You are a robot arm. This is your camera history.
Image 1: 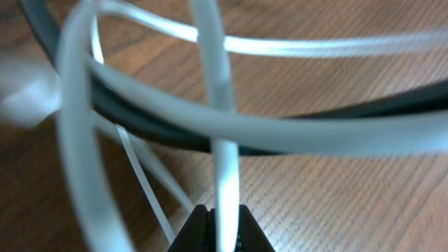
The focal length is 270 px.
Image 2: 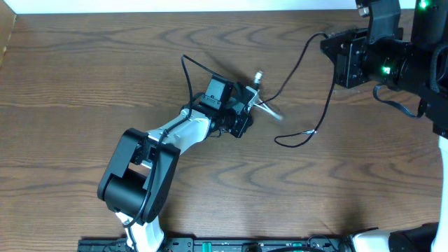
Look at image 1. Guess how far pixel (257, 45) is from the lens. 13.8 cm
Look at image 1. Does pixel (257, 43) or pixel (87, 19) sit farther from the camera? pixel (257, 43)
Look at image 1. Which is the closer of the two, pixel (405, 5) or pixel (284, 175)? pixel (284, 175)
